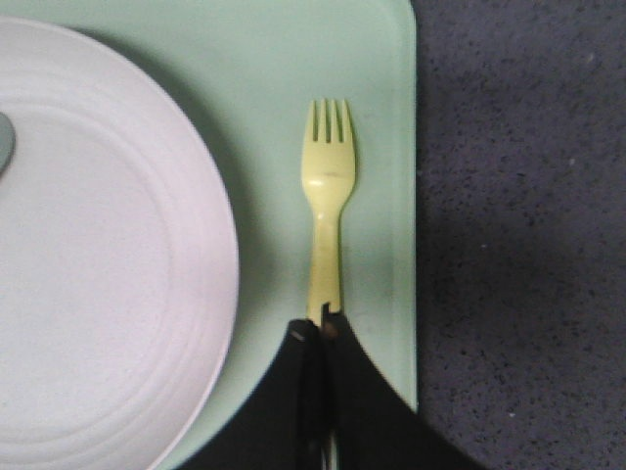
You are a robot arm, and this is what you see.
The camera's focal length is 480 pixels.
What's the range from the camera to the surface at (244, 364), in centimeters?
23.2
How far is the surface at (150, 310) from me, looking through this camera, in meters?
0.232
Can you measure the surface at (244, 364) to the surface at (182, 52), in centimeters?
15.5
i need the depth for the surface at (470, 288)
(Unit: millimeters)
231
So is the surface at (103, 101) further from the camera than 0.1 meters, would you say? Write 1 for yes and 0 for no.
1
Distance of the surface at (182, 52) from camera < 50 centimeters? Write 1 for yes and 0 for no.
1
